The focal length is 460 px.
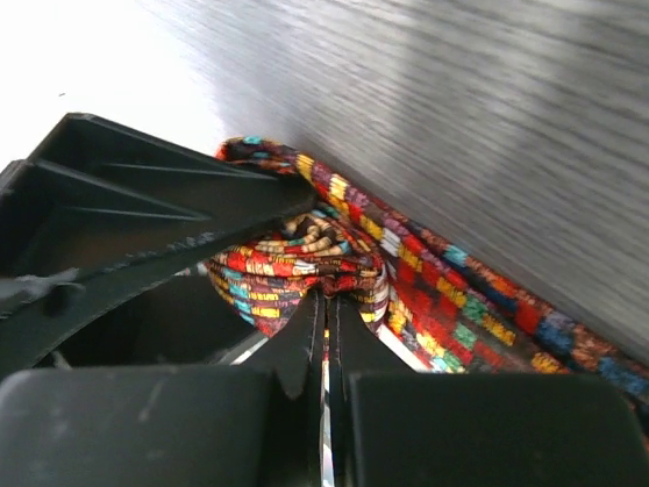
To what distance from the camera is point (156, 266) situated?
0.405 feet

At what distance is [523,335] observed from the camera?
10.3 centimetres

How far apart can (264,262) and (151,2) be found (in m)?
0.13

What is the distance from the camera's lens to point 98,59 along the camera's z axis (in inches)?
13.52

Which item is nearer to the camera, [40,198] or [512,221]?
[512,221]

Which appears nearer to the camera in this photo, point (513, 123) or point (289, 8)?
point (513, 123)

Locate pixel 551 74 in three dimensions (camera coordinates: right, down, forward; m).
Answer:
(0.036, -0.027, 0.070)

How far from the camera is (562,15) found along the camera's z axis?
0.212 ft

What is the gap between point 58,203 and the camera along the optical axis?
136mm

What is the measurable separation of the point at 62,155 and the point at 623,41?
144 mm

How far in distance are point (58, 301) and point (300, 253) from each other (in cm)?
6.3

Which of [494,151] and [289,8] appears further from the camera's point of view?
[289,8]

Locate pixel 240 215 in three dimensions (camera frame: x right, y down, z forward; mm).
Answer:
(-25, -8, 137)

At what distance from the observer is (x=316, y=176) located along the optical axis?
14.1 centimetres

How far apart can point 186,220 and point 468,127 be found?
0.275 ft

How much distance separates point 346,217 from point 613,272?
0.255 ft

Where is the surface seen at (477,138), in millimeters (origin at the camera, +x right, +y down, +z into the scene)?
(31, -21, 90)

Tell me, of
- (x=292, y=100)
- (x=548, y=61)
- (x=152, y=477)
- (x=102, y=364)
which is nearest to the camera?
(x=152, y=477)

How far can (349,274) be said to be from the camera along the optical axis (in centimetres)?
13.3

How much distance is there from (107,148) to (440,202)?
107 mm

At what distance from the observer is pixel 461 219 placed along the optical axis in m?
0.11

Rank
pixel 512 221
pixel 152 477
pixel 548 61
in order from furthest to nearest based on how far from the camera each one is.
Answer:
1. pixel 512 221
2. pixel 548 61
3. pixel 152 477

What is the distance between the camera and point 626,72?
6.2cm
